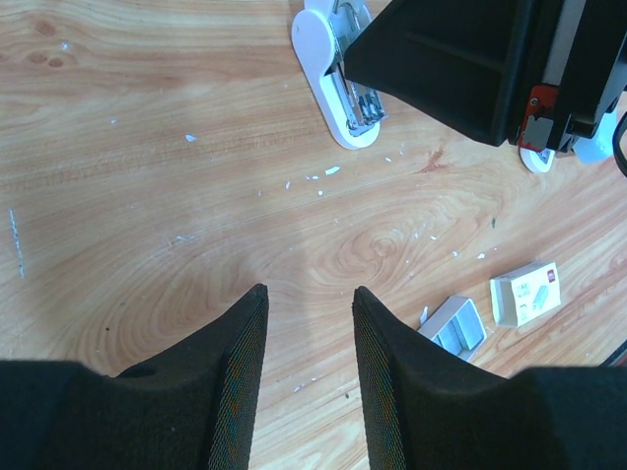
Give your best guess for how wide the white box at (522, 290) is.
Answer: 1.3 inches
